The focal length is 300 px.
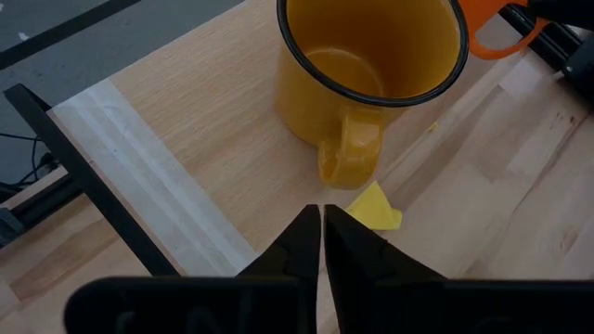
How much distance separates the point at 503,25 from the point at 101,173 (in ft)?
2.14

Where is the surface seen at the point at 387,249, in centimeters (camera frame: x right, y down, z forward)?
(2.1, 1.9, 7.1)

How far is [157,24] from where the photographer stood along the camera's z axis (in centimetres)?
130.5

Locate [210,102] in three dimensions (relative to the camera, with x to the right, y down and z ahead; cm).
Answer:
(-7.0, -5.3, 23.6)

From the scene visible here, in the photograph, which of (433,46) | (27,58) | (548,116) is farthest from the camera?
(27,58)

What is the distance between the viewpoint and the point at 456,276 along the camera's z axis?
15.13 inches

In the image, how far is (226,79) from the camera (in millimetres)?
245

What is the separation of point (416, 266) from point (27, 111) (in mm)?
226

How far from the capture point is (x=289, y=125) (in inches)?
9.24

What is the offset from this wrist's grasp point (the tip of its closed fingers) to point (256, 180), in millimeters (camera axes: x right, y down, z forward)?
(-42, -11, 116)

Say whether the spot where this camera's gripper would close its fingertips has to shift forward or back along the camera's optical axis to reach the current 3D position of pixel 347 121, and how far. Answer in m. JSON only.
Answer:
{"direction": "forward", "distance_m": 0.051}

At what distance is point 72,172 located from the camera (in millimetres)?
172

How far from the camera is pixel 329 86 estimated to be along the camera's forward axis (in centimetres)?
14.7

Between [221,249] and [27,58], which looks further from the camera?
[27,58]

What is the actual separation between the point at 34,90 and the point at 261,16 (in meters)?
1.32

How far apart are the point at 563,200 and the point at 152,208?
55.4cm

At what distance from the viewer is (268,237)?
0.22m

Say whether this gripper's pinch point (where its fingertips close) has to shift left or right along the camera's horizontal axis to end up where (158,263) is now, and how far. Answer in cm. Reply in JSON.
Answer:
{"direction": "left", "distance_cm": 8.7}

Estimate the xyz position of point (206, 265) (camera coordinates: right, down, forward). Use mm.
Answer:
(-63, 65, 203)

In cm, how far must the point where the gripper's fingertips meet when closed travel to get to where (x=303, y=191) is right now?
12.0

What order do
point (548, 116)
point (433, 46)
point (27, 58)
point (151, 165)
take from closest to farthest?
1. point (433, 46)
2. point (151, 165)
3. point (548, 116)
4. point (27, 58)

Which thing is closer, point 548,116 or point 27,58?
point 548,116

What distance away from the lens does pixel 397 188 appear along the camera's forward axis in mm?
405

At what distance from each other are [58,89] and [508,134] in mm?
1459

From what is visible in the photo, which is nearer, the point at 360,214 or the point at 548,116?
the point at 360,214

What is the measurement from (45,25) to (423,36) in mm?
1598

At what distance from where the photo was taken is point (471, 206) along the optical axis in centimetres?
41.7
